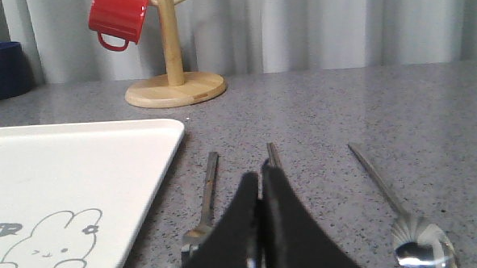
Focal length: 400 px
Compute the distance from the fingertips to the tray at (79, 182). Roughly is fine. roughly 30 centimetres
Which side of the fingers is the spoon at (424, 249) on, and how far over? Roughly is fine. Just about 10 centimetres right.
Report the distance the spoon at (424, 249) lies ahead of the fingertips along the gripper's heading. Roughly is fine. Around 10 centimetres forward.
